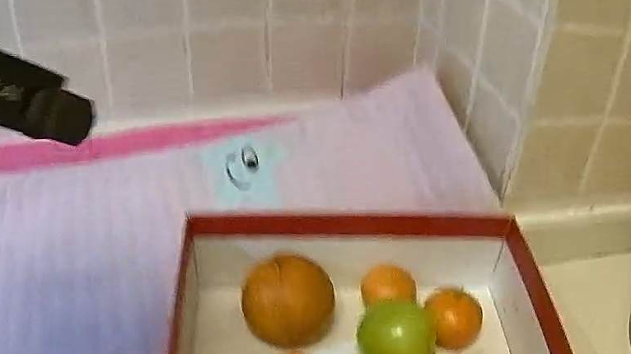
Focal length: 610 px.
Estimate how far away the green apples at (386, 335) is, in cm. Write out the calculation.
Physical span: about 4.6 cm
Endpoints: (357, 335), (433, 335)
Span in the image = 433 - 357 = 76 px
Distance = focal length * physical span / span in the image = 610 * 4.6 / 76 = 36.9 cm
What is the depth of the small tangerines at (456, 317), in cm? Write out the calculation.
Physical span: about 4.1 cm
Endpoints: (447, 288), (466, 348)
Span in the image = sqrt((466 - 447)^2 + (348 - 288)^2) = 63 px
Distance = focal length * physical span / span in the image = 610 * 4.1 / 63 = 39.7 cm
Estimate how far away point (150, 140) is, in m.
0.549
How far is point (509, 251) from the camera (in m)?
0.395
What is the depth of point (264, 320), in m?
0.373
